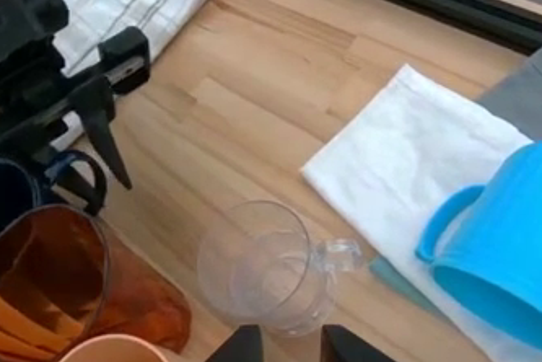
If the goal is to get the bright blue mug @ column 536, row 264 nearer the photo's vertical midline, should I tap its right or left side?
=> right
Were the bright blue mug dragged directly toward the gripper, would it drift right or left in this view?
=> left
